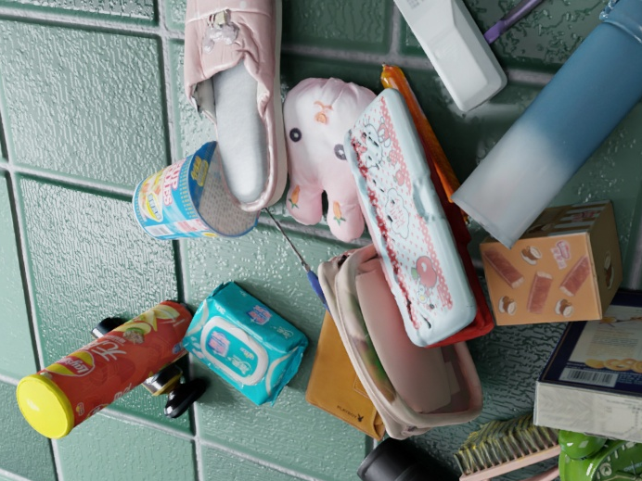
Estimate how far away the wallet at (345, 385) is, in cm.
91.6
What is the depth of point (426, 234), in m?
0.654
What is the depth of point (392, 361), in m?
0.700
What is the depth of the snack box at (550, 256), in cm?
73.7
